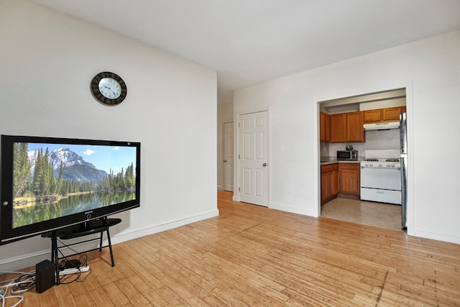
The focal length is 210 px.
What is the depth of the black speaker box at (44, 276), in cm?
180.7
